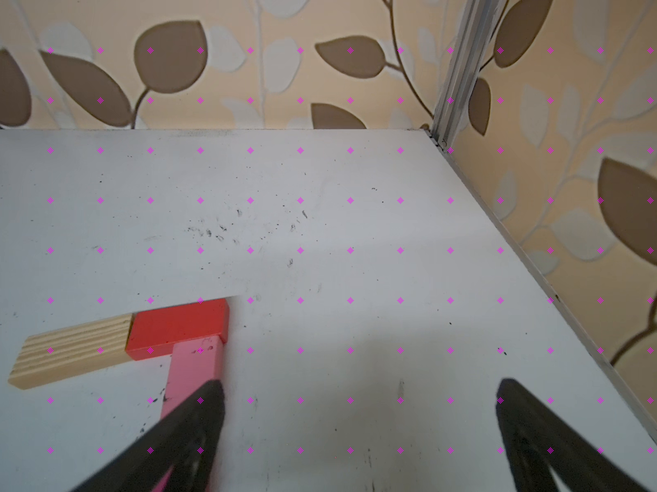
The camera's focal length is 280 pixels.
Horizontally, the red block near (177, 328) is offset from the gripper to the left.
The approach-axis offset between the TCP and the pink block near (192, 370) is 67 millimetres.
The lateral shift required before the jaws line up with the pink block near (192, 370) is 111 millimetres to the left.
